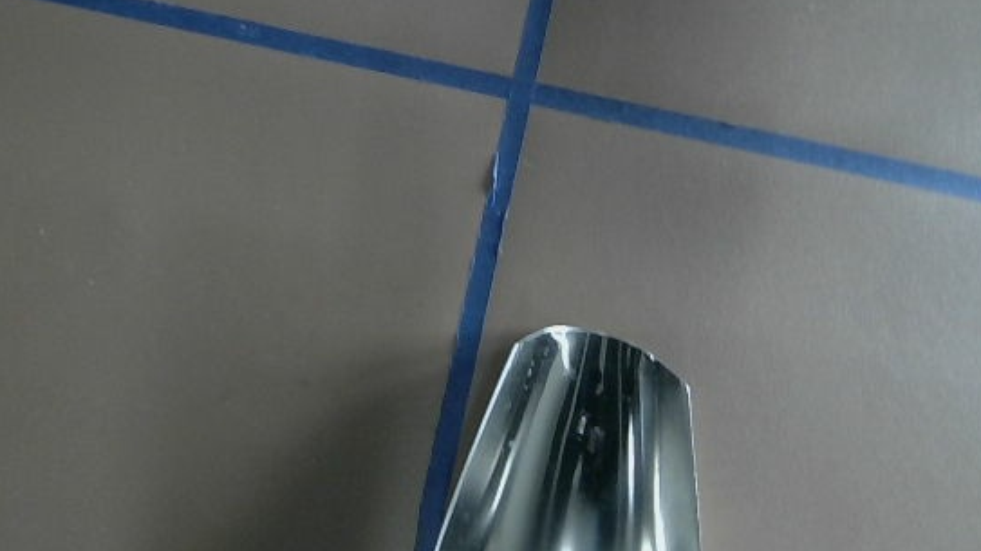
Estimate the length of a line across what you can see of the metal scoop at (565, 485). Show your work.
Physical span: about 9.3 cm
Edges: (457, 485), (694, 485)
Span in the image = 694 - 457 = 237 px
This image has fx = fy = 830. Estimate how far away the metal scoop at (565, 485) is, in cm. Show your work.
Depth = focal length * physical span / span in the image = 830 * 9.3 / 237 = 32.6 cm
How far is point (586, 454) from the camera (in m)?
0.320
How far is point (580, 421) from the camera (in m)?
0.324
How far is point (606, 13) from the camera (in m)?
0.364
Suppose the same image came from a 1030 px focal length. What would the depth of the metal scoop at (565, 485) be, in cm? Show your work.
Depth = focal length * physical span / span in the image = 1030 * 9.3 / 237 = 40.4 cm
